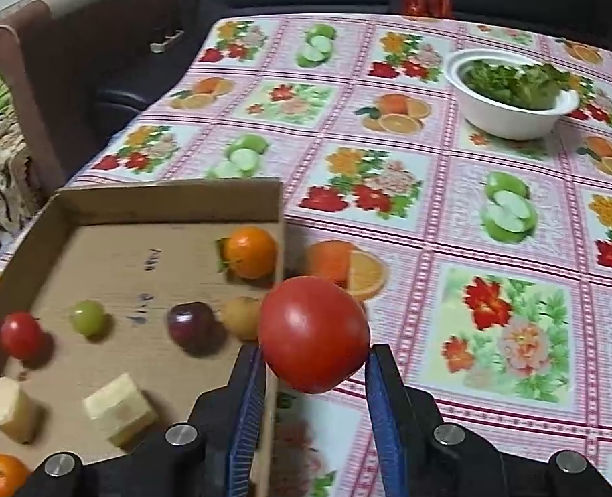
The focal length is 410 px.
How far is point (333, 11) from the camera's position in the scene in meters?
1.32

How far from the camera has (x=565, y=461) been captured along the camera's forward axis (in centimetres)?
6.2

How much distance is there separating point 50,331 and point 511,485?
28.8 cm

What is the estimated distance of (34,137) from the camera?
1.17 meters

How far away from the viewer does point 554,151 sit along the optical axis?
35.5cm

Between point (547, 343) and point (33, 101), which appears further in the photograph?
point (33, 101)

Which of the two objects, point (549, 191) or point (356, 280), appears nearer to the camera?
point (356, 280)

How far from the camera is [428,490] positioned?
0.216 feet

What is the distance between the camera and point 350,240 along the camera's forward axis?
0.30m

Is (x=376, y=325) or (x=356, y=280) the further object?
(x=356, y=280)

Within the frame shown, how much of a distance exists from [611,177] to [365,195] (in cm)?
25.4

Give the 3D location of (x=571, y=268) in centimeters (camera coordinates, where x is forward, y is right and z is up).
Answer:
(25.9, 19.5, -1.5)

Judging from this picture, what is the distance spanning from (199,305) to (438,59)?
428 mm

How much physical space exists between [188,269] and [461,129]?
0.984 feet

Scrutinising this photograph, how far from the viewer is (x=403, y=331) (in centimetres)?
24.3

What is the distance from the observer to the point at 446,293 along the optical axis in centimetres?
25.9

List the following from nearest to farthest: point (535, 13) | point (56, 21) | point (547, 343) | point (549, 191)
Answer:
point (547, 343), point (549, 191), point (56, 21), point (535, 13)

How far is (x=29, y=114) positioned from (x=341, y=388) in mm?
1392

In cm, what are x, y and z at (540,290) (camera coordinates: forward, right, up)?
(25.0, 16.0, -2.9)

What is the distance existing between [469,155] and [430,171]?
0.05m

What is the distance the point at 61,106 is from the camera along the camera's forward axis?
3.807 feet

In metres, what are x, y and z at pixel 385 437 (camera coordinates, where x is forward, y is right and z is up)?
(0.085, 0.018, -0.042)

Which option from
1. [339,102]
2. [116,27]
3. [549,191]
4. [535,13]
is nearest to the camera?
[549,191]
